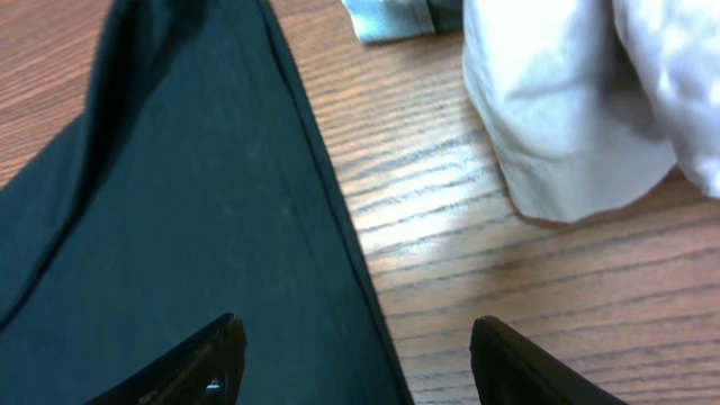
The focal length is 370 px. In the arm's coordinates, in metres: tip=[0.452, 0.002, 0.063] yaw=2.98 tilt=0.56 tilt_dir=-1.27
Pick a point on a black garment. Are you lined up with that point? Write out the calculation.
Black garment: at (176, 223)
Spot straight below the gripper: (399, 289)
Gap right in the picture: about -0.124 m
Gap up in the picture: about 0.029 m
Picture right, in the arm's axes = (cos(yaw), sin(yaw)) = (cos(2.98), sin(2.98)) = (-0.987, 0.161)
Picture up, in the arm's axes = (-sin(yaw), cos(yaw)) = (-0.161, -0.987)
Move = gap right * picture right + gap up * picture up = -0.124 * (-0.987, 0.161) + 0.029 * (-0.161, -0.987) = (0.118, -0.049) m
New position = tip + move = (0.452, 0.002) + (0.118, -0.049) = (0.570, -0.047) m
Length of the move = sqrt(0.118^2 + (-0.049)^2) = 0.128 m
Lined up (within 0.02 m)? 0.128 >= 0.02, so no
